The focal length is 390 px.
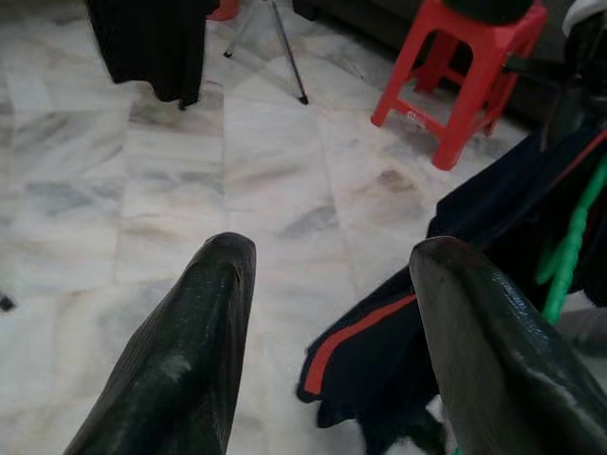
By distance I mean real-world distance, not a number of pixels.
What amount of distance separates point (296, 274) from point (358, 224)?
0.807 ft

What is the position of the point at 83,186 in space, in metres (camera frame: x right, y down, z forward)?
(-0.618, -0.113, 1.048)

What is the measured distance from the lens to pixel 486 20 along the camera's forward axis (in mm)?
981

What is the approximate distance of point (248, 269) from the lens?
0.088 metres

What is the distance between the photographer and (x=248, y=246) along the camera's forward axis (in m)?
0.091

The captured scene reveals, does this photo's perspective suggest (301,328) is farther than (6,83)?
No

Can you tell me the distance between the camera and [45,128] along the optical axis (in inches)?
45.73

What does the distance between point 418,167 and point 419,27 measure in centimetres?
41.9

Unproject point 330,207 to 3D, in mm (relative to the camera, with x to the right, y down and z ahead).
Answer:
(65, -58, 1112)

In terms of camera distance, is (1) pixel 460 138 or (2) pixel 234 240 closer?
(2) pixel 234 240

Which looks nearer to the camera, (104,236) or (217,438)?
(217,438)

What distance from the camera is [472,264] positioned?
75mm

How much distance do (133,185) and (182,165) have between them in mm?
148

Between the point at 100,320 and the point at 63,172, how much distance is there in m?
0.481

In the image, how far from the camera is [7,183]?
3.375 feet

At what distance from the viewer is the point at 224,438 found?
68 mm

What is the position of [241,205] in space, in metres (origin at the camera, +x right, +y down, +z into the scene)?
(-0.186, -0.062, 1.071)

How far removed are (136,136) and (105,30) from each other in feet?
0.994

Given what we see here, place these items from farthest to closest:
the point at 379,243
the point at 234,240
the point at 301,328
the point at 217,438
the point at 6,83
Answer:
1. the point at 6,83
2. the point at 379,243
3. the point at 301,328
4. the point at 234,240
5. the point at 217,438

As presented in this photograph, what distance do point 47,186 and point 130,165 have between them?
0.716ft

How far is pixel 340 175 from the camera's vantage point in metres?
1.190

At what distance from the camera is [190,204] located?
3.450 feet

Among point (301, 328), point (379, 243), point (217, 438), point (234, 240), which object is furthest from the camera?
point (379, 243)
